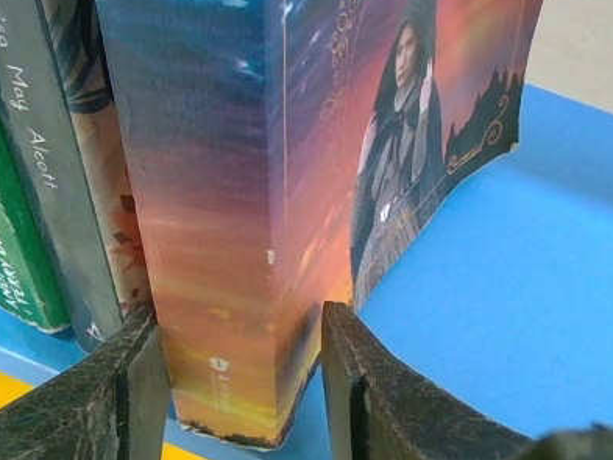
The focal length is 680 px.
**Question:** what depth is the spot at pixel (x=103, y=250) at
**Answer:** It's roughly 13.2 cm from the lens.

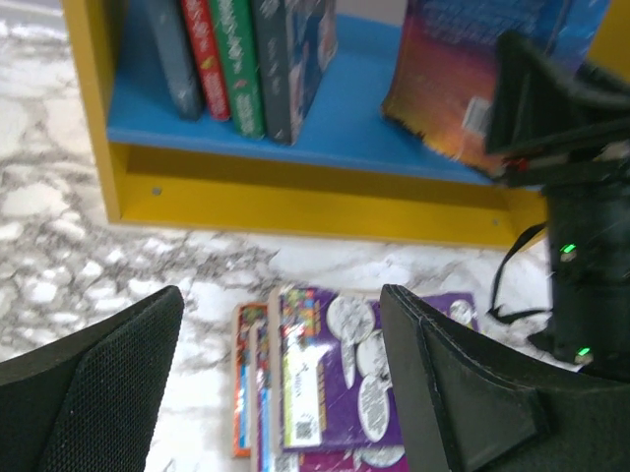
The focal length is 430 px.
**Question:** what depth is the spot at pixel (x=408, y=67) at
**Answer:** It's roughly 36.7 cm from the lens.

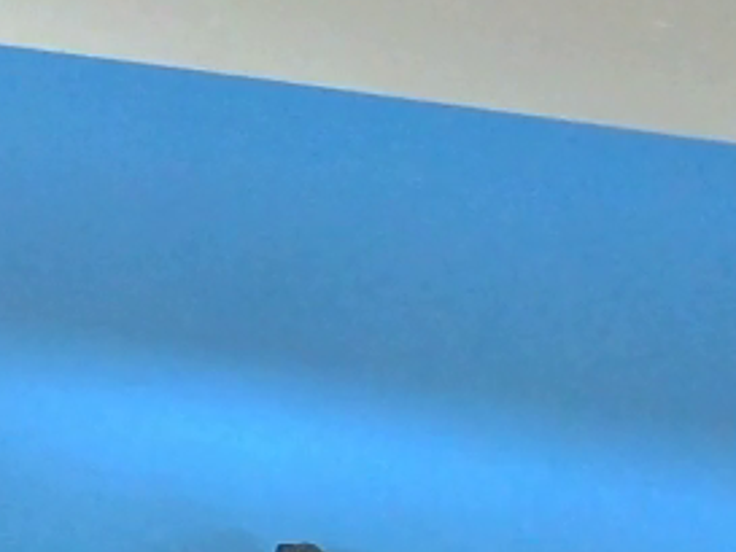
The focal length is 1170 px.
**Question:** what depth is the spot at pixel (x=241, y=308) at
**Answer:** It's roughly 18.2 cm from the lens.

